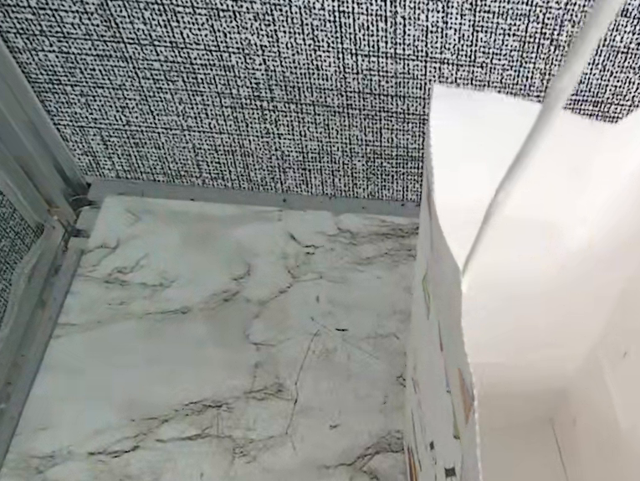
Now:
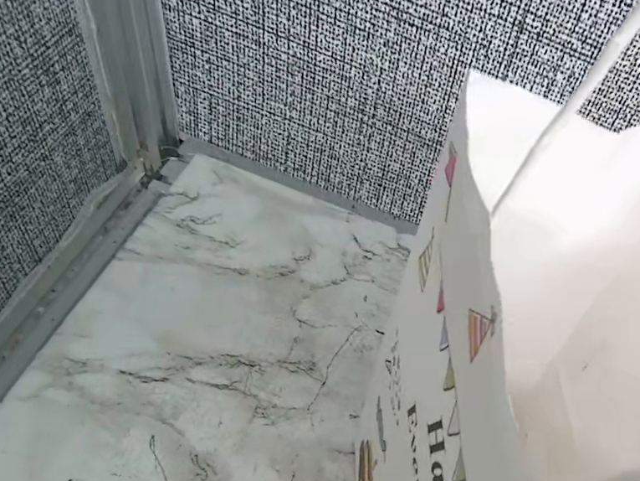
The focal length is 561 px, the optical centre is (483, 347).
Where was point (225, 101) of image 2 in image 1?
[116, 131]
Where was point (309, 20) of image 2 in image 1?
[166, 17]
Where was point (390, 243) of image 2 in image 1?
[330, 230]
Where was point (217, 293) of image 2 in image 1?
[166, 341]
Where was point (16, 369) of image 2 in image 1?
out of view
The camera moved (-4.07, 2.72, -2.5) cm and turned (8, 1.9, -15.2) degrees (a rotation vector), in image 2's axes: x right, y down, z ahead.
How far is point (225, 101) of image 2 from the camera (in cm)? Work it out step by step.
Match in image 1: (116, 131)
Lens distortion: small, but non-square pixels can throw off triangulation
Depth ≈ 49.4 cm
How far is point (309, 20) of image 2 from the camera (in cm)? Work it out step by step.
Match in image 1: (166, 17)
Lens distortion: small, but non-square pixels can throw off triangulation
Depth ≈ 43.3 cm
